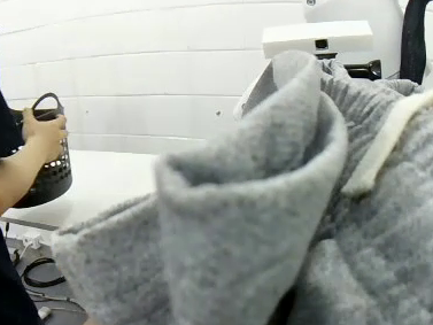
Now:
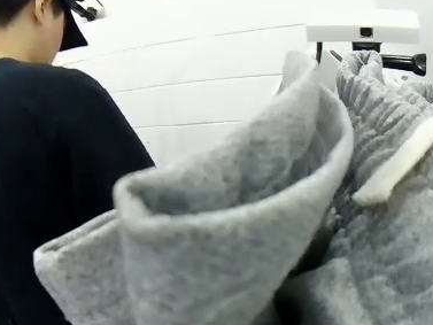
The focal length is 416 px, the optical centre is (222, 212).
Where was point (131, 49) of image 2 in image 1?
[78, 17]
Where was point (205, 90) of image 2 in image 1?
[143, 60]
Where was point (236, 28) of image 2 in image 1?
[179, 1]
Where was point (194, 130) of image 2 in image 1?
[130, 100]
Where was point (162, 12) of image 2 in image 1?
out of view
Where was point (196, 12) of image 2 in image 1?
out of view
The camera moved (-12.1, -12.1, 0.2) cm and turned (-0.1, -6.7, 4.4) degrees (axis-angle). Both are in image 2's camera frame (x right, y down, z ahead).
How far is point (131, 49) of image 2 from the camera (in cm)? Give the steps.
In image 1: (78, 17)
Lens distortion: too large to triangulate
Depth: about 185.2 cm
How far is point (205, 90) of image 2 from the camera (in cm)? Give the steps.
In image 1: (143, 60)
Lens distortion: too large to triangulate
Depth: about 180.1 cm
